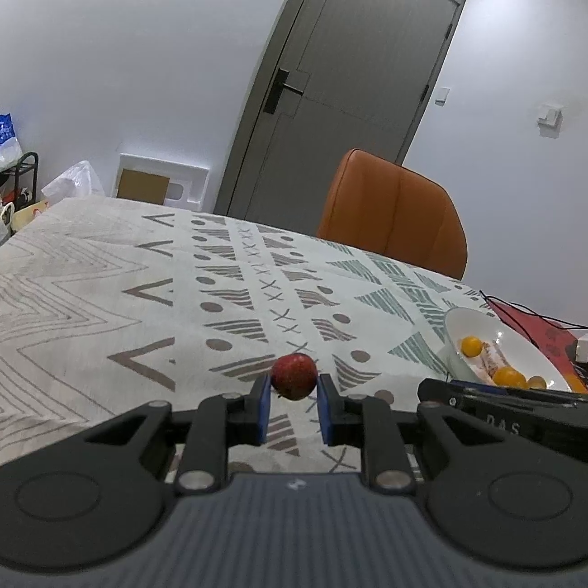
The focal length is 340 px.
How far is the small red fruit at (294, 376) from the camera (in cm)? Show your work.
Real size ≈ 2.2 cm
Edges: (294, 353), (294, 400)
Size in the image = 400 - 353 = 47 px
Depth = focal length * real size / size in the image = 340 * 2.2 / 47 = 15.9 cm
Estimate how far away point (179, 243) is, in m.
0.344
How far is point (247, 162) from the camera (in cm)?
152.7
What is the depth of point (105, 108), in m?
1.197
